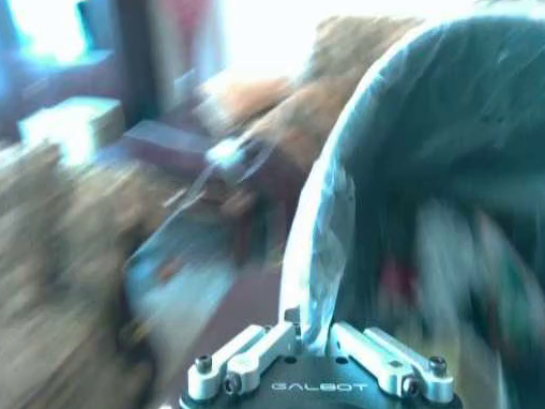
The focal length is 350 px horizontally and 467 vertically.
Input: What depth does the camera see point x=82, y=297 at? Report lengths in feet.
Output: 3.1 ft
Input: how far away is point x=141, y=48 from the camera in this shot
Report lengths in feet.
Output: 7.4 ft
Input: Estimate the distance between the camera and point x=287, y=203. Report lengths in feet.
Output: 4.5 ft
Input: Of point x=220, y=207 and point x=205, y=73, which sits deeper in the scene?
Output: point x=205, y=73
Input: Can you estimate how far point x=81, y=273 is from point x=47, y=356? Report lengths in feet.
Output: 0.6 ft
Input: Point x=81, y=273 and point x=47, y=356: which is further from the camera?
Output: point x=81, y=273
Input: Compute the norm of the vector from point x=205, y=73 to point x=141, y=48. Report lengths in feet.
Output: 1.3 ft
